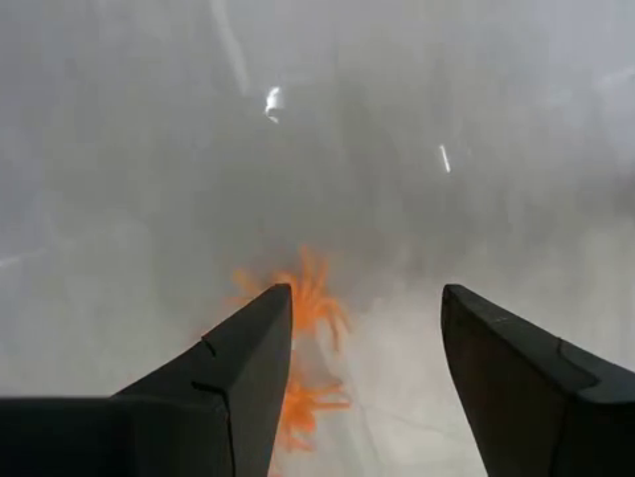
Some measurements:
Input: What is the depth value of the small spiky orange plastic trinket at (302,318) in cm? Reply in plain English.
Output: The distance between the lens and the small spiky orange plastic trinket at (302,318) is 12.4 cm.
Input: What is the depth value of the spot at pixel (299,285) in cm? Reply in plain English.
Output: The distance between the lens and the spot at pixel (299,285) is 12.2 cm.
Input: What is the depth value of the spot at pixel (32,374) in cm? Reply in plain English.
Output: The distance between the lens and the spot at pixel (32,374) is 13.2 cm.
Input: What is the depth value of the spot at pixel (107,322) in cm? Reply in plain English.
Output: The distance between the lens and the spot at pixel (107,322) is 12.7 cm.
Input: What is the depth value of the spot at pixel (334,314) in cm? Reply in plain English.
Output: The distance between the lens and the spot at pixel (334,314) is 12.4 cm.
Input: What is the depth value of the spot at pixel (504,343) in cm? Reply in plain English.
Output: The distance between the lens and the spot at pixel (504,343) is 7.5 cm.
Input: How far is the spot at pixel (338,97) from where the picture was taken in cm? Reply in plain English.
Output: The z-distance from the camera to the spot at pixel (338,97) is 11.0 cm.
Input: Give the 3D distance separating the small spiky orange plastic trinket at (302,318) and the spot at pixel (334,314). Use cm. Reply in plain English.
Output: Measured point to point, the small spiky orange plastic trinket at (302,318) and the spot at pixel (334,314) are 0.9 cm apart.
